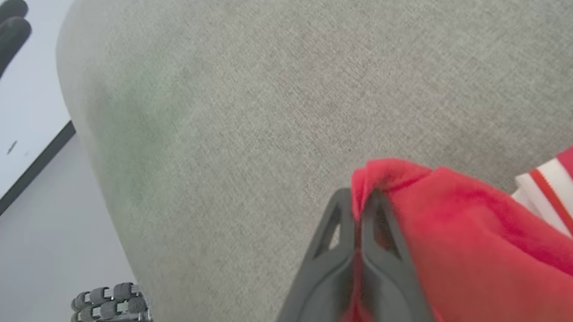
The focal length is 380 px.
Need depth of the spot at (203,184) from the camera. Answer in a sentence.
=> It's about 10.1 inches away.
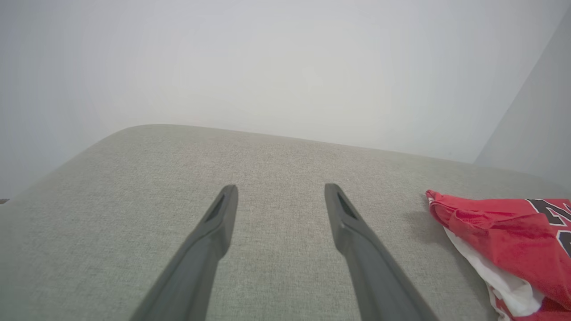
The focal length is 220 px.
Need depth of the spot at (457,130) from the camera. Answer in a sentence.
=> It's about 26.5 inches away.
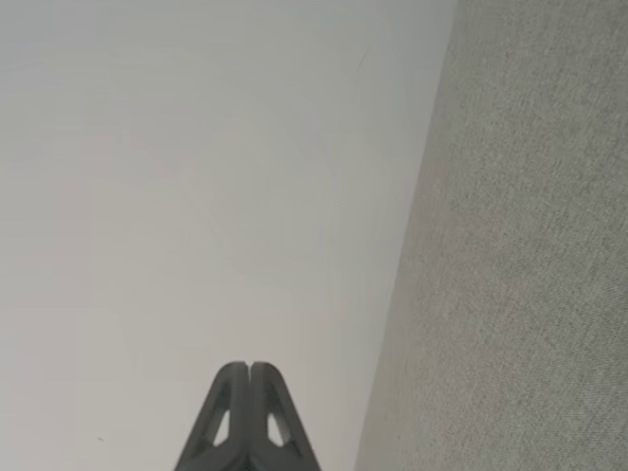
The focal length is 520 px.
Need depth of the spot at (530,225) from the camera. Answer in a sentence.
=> It's about 9.1 inches away.
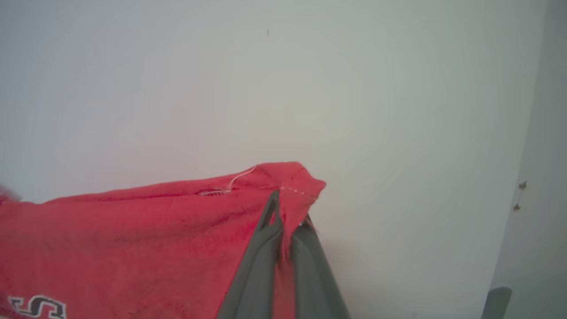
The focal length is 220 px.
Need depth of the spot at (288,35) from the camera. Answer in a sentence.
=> It's about 11.4 inches away.
